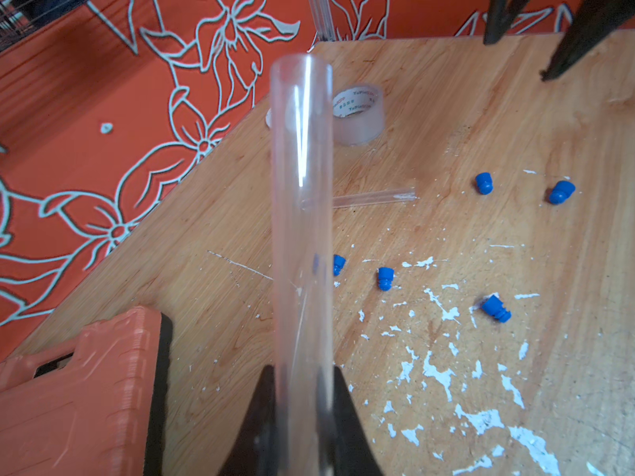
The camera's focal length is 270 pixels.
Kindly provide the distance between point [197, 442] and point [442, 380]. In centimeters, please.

23.9 cm.

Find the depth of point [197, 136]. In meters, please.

0.556 m.

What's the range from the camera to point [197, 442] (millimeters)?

264 mm.

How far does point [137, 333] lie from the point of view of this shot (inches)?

11.3 in.

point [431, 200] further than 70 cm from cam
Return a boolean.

False

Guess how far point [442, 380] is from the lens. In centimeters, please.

23.5 cm.

